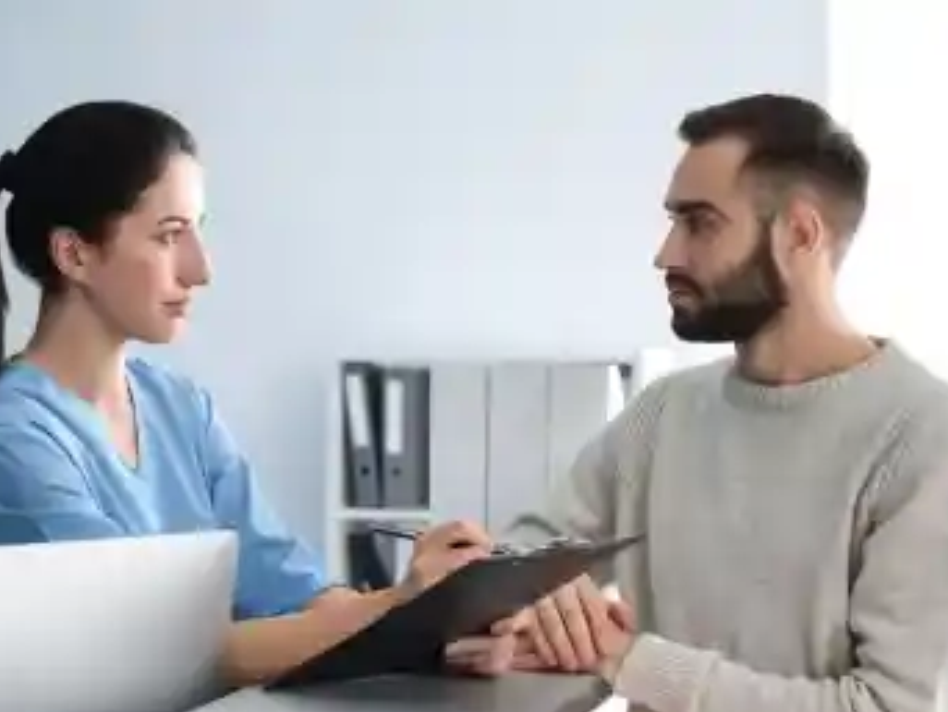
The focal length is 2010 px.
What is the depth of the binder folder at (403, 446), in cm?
478.9
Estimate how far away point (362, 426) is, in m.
4.840
